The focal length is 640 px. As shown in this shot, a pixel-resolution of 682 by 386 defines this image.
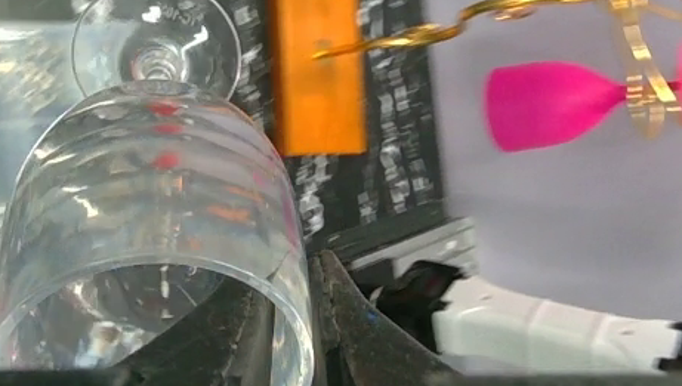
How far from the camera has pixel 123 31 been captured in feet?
1.581

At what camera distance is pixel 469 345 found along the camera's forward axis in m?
0.588

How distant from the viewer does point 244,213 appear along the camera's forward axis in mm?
123

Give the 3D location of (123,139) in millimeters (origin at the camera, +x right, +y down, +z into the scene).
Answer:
(-46, -11, 131)

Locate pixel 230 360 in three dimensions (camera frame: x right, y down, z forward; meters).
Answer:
(-0.015, 0.022, 0.083)

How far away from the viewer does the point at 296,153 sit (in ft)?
2.122

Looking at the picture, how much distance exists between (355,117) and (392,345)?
638 mm

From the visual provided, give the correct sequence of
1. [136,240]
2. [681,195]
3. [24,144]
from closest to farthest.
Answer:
1. [136,240]
2. [24,144]
3. [681,195]

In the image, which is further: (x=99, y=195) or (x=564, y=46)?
(x=564, y=46)

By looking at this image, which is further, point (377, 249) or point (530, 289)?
point (530, 289)

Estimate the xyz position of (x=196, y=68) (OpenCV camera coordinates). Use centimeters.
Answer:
(-13.2, -11.3, 57.5)

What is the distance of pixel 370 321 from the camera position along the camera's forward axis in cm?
9.8

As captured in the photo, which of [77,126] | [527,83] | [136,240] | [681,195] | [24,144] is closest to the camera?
[136,240]

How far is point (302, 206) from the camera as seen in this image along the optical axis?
68.0 cm

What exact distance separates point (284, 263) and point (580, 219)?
0.765m

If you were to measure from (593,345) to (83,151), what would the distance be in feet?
1.610

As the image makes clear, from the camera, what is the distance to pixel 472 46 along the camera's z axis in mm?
864

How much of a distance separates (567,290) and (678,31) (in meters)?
0.346

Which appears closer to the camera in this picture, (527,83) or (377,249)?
(527,83)

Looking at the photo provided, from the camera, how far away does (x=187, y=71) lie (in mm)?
565

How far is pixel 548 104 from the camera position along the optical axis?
1.913 ft

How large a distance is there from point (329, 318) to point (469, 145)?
0.823 metres
